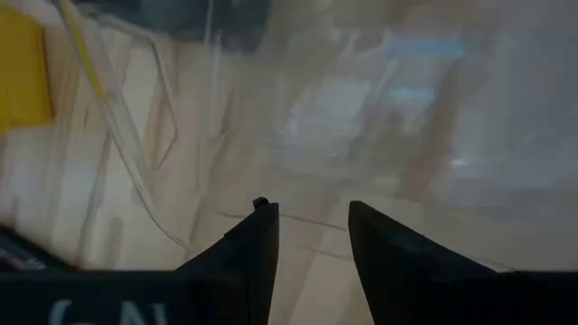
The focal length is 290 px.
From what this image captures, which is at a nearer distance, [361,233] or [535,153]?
[361,233]

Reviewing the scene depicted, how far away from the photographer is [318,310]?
0.312 m

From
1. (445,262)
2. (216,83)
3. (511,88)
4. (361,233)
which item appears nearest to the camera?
(445,262)

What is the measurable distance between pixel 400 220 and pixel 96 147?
359 mm

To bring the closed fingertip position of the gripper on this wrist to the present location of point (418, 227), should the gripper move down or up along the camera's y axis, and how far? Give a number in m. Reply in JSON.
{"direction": "down", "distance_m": 0.041}

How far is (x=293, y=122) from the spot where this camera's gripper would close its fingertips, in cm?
19.5

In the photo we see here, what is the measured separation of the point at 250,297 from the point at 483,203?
273mm

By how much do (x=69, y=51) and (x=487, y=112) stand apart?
0.457m

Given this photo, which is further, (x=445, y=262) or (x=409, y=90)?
(x=409, y=90)

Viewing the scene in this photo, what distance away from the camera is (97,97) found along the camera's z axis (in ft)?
1.136

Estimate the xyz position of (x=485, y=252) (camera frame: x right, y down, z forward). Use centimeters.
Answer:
(18.0, 8.0, 26.9)

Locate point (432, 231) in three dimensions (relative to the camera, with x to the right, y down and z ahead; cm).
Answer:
(13.4, 6.3, 27.7)

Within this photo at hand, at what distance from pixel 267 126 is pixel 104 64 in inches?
8.39

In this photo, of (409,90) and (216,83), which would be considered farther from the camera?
(216,83)

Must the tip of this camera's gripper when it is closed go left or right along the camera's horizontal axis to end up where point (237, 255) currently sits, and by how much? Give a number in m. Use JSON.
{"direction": "left", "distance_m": 0.022}

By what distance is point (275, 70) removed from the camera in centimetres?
29.2

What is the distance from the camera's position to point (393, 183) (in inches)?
11.00

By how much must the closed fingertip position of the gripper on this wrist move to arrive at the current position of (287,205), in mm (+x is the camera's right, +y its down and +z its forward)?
(-14, 22, 197)

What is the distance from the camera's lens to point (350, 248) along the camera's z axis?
0.297 meters

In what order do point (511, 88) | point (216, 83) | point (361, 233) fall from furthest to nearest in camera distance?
1. point (216, 83)
2. point (511, 88)
3. point (361, 233)

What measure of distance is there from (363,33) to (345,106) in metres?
0.068

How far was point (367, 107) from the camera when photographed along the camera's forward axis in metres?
0.276

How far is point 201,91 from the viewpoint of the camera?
0.314 meters

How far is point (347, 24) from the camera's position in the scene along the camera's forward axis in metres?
0.271

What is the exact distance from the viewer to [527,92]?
0.803 feet

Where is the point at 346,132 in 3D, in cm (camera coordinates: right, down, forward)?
(5.3, -3.2, 28.3)

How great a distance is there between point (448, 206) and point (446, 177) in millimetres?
27
